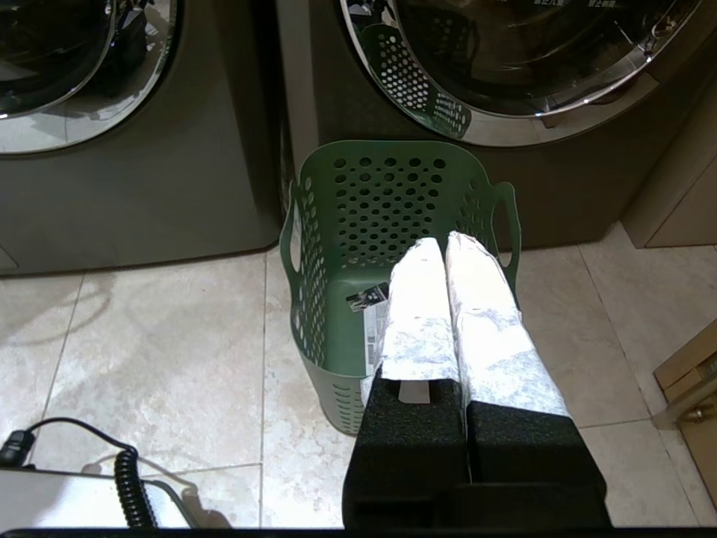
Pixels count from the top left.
Checking: how far is the spot at pixel (372,235) from the spot at pixel (553,353)? Measure in inches. A rough figure will do.
Approximately 16 inches
Checking: how far is the spot at pixel (62,314) from the spot at pixel (125,48)? Measure in inches. A rough figure will do.
Approximately 21 inches
Checking: how far is the spot at pixel (236,483) from the spot at pixel (230,448)? Measure in inches. A rough figure will do.
Approximately 2 inches
